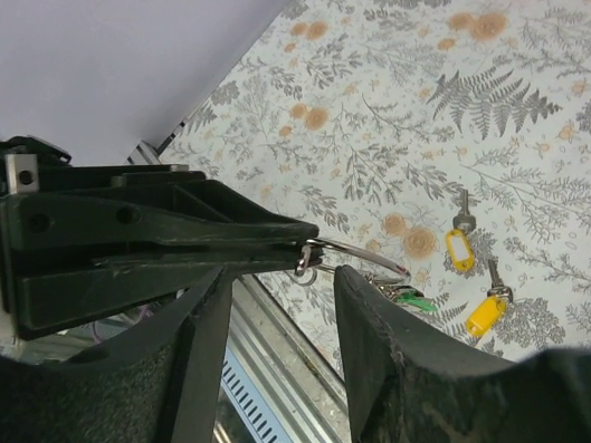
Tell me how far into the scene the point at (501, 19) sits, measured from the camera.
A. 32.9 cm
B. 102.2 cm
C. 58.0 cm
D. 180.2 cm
C

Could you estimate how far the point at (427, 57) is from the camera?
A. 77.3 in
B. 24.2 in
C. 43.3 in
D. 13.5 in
B

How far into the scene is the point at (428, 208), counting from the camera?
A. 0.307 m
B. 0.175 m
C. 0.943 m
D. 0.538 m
D

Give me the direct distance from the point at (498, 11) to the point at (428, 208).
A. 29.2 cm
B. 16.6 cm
A

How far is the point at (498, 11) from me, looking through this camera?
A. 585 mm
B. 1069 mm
A

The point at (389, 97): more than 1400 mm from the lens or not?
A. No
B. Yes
A

